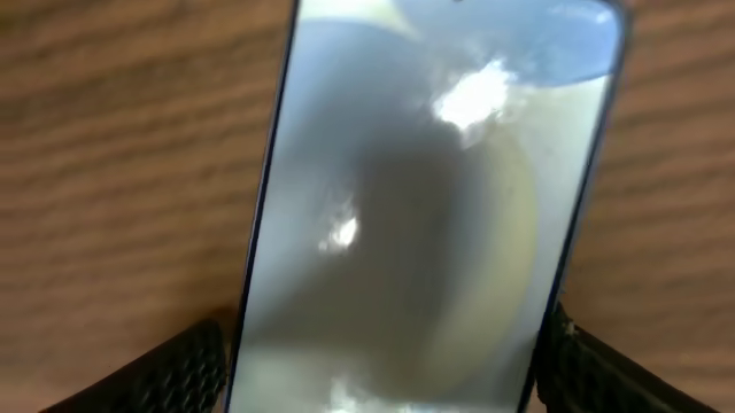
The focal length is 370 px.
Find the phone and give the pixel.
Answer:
(414, 207)

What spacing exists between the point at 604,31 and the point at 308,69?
0.227ft

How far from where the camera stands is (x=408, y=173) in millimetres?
89

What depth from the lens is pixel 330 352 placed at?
0.093m

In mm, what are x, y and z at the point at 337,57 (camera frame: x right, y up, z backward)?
(-7, 35, -88)

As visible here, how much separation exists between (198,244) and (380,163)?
55 millimetres

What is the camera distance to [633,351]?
0.096m

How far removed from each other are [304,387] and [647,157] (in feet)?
0.336

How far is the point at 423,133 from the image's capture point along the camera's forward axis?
0.088 m

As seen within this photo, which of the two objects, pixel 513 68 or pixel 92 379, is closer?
pixel 513 68

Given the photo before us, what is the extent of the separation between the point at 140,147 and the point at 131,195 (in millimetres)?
14

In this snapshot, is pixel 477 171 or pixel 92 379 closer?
pixel 477 171

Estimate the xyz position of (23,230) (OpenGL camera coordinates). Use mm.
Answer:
(-99, -7, -106)

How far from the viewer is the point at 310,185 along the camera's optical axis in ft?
0.295

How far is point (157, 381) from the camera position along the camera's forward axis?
0.064 meters

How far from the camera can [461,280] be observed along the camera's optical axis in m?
0.090

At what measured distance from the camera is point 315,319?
9.2 cm
